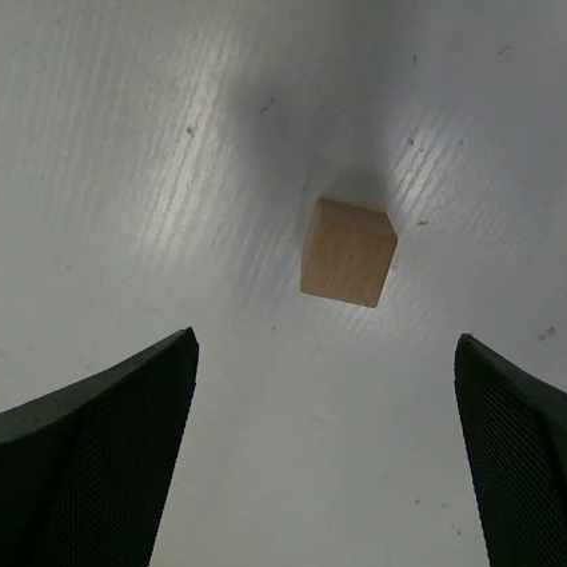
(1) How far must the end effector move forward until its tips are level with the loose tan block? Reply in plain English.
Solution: About 0.045 m, forward only.
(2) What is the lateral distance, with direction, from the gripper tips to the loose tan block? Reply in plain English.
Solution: Approximately 0.007 m to the right.
